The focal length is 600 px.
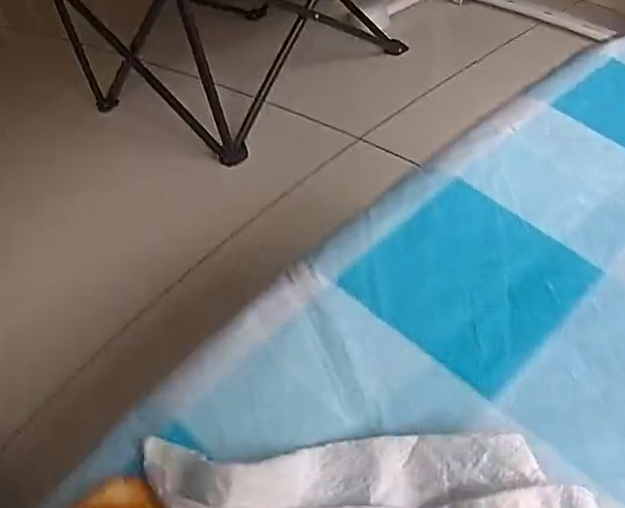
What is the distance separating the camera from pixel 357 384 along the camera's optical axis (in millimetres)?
142

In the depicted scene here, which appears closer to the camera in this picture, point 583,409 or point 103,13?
point 583,409

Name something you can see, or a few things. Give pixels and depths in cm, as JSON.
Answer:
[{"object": "table", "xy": [547, 259], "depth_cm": 15.9}]

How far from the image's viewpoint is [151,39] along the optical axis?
4.304ft

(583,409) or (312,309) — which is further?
(312,309)

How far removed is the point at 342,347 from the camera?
149mm

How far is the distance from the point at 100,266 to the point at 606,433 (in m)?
0.81

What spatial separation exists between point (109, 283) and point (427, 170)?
0.70 metres

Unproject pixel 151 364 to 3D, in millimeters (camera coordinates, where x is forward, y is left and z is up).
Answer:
(697, 197, -128)

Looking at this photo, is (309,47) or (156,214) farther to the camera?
(309,47)

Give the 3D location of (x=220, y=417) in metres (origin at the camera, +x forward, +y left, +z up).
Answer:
(0.141, 0.023, -0.039)

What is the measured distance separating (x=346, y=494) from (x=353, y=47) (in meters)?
1.11

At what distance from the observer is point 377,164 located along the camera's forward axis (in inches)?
34.55

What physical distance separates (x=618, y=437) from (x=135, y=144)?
1.02 meters

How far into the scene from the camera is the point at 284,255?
2.551ft

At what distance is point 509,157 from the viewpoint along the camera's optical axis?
0.619 ft

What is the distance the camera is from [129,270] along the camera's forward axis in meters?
0.82

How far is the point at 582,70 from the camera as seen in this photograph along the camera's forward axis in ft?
0.72
